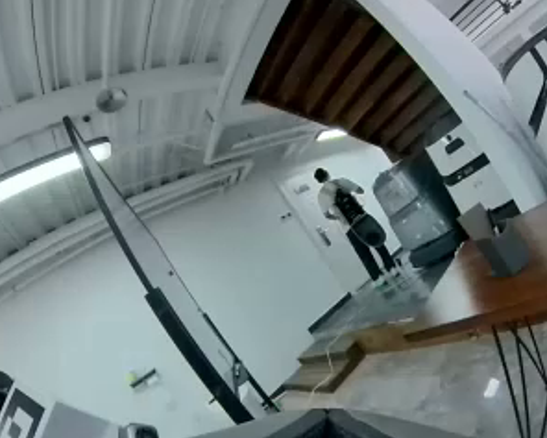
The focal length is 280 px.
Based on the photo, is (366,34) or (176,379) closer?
(366,34)

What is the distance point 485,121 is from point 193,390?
3245 mm

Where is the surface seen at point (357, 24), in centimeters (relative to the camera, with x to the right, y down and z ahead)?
(64.5, -170.2, 216.3)

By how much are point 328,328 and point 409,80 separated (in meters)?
2.85

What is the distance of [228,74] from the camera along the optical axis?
2249 mm

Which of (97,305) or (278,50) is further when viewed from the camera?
(97,305)

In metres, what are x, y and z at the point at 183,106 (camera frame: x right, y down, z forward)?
(-0.845, -1.051, 2.600)

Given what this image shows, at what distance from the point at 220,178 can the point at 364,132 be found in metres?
1.81

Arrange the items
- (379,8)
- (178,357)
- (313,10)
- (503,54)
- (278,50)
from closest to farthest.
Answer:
1. (379,8)
2. (313,10)
3. (278,50)
4. (178,357)
5. (503,54)

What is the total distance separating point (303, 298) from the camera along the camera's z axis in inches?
133.93

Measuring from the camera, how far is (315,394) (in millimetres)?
2167

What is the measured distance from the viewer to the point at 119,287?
2.81 meters

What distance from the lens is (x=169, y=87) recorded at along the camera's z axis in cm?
210.2

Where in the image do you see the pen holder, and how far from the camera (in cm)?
(501, 248), 44.3 cm

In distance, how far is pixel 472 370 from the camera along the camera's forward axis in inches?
43.24

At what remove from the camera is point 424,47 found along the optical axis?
131.0 centimetres

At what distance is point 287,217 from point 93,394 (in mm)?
3084

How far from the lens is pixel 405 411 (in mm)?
1190
